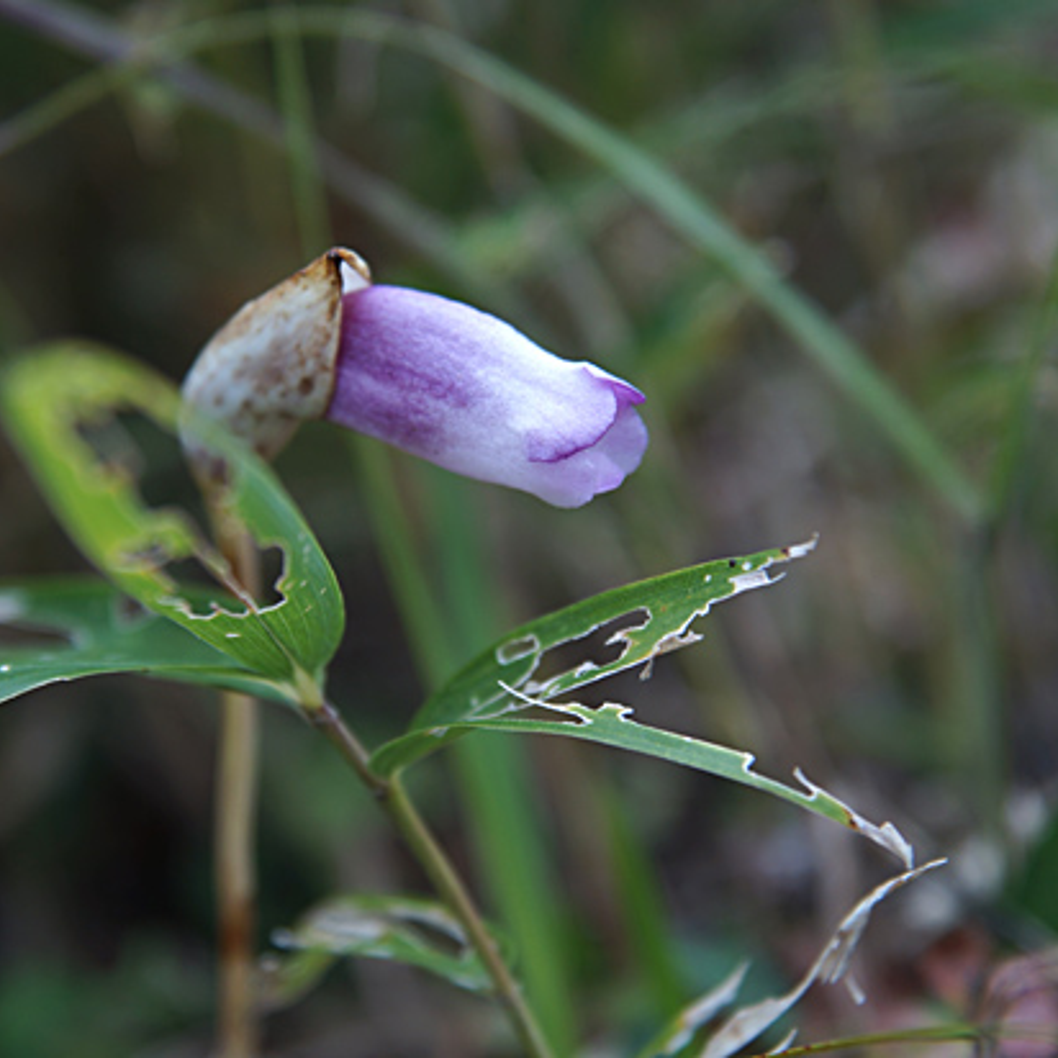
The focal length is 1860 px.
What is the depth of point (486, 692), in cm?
14.5
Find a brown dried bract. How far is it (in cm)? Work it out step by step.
Position in the image: (276, 355)
Edges: (201, 453), (355, 255)
Apparent size = sqrt((355 - 201)**2 + (453 - 255)**2) = 251 px
Real size ~ 2.1 cm
Distance from the camera = focal length * real size / apparent size = 1860 * 2.1 / 251 = 15.6 cm
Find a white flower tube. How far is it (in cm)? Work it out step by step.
Position in the image: (419, 383)
Edges: (219, 337), (645, 440)
Apparent size = sqrt((645 - 219)**2 + (440 - 337)**2) = 438 px
Real size ~ 3.5 cm
Distance from the camera = focal length * real size / apparent size = 1860 * 3.5 / 438 = 14.9 cm
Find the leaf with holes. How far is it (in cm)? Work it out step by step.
Position in the image: (674, 753)
Edges: (381, 748), (910, 846)
Apparent size = sqrt((910 - 381)**2 + (846 - 748)**2) = 538 px
Real size ~ 3.8 cm
Distance from the camera = focal length * real size / apparent size = 1860 * 3.8 / 538 = 13.1 cm
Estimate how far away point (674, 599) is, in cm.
13.7
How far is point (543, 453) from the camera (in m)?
0.14
